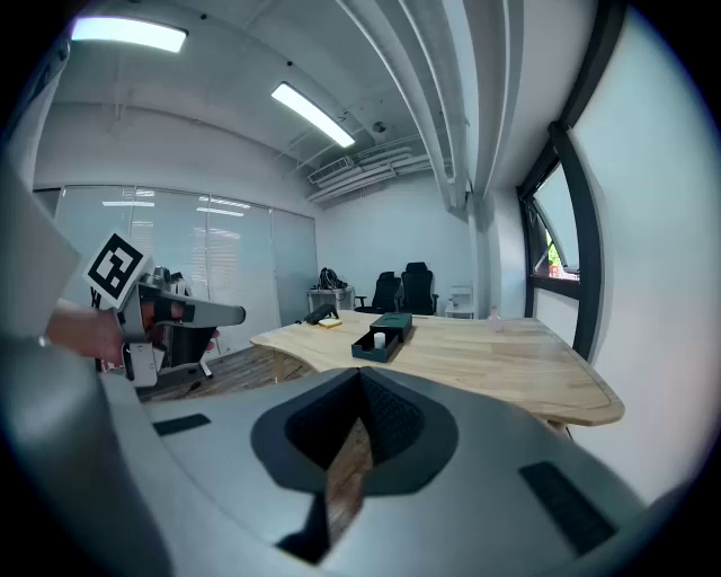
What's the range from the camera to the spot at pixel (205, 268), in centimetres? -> Roughly 204.0 cm
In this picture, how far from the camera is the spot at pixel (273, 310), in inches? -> Roughly 118.1 in
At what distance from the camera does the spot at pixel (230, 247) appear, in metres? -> Roughly 2.349 m
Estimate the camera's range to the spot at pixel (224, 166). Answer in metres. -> Roughly 2.058 m
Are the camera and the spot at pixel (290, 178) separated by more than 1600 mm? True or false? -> True
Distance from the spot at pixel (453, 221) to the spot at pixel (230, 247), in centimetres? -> Roughly 373.6 cm
